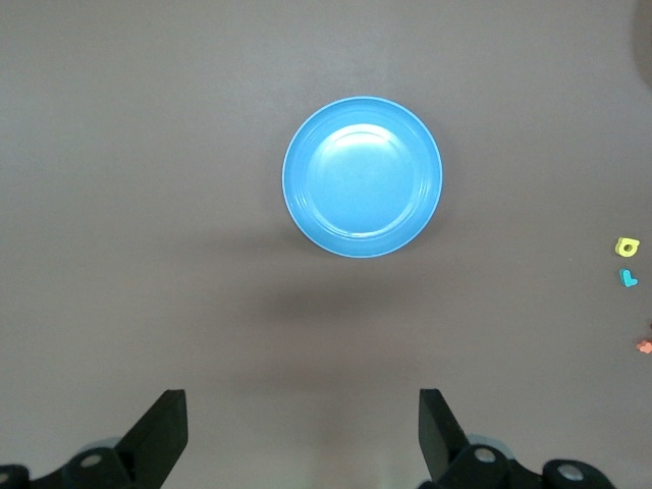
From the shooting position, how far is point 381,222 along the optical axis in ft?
1.70

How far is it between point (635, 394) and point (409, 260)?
40.8 cm

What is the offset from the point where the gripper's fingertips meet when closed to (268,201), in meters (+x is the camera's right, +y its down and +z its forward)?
(-0.069, -0.125, 0.353)

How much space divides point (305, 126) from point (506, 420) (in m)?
0.52

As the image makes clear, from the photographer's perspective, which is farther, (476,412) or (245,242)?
(476,412)

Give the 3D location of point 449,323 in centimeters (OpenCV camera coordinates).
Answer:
(17.1, 10.6, 55.9)

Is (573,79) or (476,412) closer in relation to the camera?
(573,79)

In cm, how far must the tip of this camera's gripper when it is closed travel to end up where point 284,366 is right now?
42.8

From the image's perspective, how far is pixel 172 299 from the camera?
550mm

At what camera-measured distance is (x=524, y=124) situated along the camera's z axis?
0.50 metres

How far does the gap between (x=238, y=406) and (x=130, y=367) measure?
169 millimetres

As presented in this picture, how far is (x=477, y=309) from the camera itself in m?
0.55

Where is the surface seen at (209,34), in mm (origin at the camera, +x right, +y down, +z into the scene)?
(-144, -258, 470)

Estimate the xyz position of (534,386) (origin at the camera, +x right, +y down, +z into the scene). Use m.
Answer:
(0.306, 0.205, 0.584)

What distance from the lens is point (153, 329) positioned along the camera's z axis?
1.840ft

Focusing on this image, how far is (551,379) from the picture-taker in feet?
1.91

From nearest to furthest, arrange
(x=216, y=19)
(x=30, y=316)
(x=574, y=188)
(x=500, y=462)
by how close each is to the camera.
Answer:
(x=500, y=462)
(x=216, y=19)
(x=574, y=188)
(x=30, y=316)

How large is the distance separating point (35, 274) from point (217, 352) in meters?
0.27

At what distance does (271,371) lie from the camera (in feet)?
1.89

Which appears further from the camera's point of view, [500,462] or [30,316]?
[30,316]

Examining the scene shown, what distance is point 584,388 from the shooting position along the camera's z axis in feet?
1.92

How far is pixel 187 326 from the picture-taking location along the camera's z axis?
1.836 feet

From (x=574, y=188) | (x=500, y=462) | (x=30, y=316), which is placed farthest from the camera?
(x=30, y=316)

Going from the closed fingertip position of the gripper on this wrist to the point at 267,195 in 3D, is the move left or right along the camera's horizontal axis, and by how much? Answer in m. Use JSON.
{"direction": "left", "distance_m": 0.070}

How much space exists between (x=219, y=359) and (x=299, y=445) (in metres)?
0.19

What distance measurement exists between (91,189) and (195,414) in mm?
354

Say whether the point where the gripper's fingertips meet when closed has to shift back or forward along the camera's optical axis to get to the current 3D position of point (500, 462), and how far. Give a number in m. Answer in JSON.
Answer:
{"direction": "back", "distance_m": 0.063}
